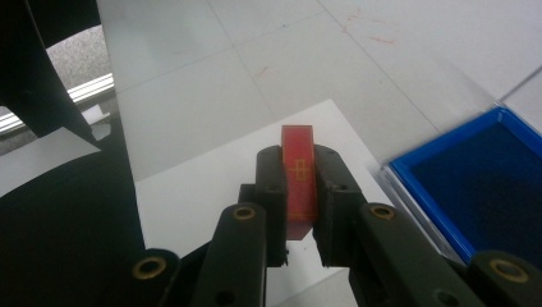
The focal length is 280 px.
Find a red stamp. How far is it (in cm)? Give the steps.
Location: (301, 173)
Edges: (296, 126), (304, 236)
Size in the image = sqrt((304 - 296)**2 + (236 - 126)**2) = 110 px
Real size ~ 3.9 cm
Depth = focal length * real size / size in the image = 280 * 3.9 / 110 = 9.9 cm
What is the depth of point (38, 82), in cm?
31.3
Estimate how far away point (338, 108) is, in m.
0.20
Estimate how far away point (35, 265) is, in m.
0.17
